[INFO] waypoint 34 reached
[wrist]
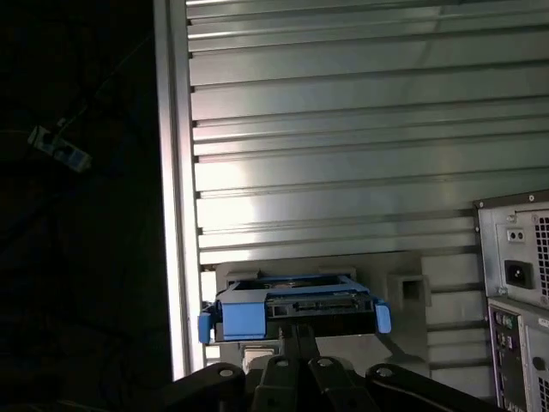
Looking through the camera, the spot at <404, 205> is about 367 mm away.
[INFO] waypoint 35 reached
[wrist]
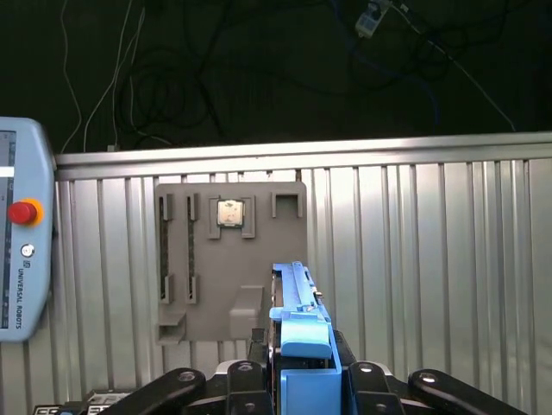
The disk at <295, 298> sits 173 mm from the camera.
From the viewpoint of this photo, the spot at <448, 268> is 479 mm away.
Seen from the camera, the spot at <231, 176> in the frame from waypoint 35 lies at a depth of 474 mm.
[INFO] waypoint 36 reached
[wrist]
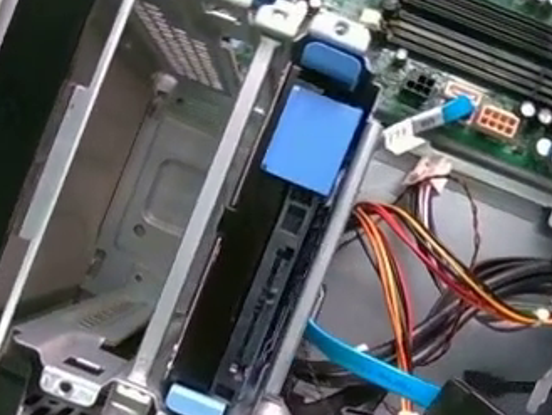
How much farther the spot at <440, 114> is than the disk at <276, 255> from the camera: 88 mm.
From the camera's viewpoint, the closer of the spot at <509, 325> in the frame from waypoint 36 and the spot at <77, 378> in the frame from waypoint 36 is the spot at <77, 378> in the frame from waypoint 36.
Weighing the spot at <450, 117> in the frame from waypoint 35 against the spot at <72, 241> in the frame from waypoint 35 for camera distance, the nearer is the spot at <72, 241> in the frame from waypoint 35.
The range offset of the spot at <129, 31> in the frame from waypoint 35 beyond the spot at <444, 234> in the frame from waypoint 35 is 839 mm.
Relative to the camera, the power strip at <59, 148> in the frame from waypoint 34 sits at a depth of 1218 mm.
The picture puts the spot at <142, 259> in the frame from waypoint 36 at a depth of 345 mm.
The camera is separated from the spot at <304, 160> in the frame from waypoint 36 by 191 mm.
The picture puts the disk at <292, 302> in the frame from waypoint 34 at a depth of 212 mm.
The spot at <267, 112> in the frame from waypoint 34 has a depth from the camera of 376 mm.
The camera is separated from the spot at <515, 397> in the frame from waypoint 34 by 315 mm.
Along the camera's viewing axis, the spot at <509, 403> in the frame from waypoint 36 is 342 mm out.
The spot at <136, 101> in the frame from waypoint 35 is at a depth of 1321 mm.
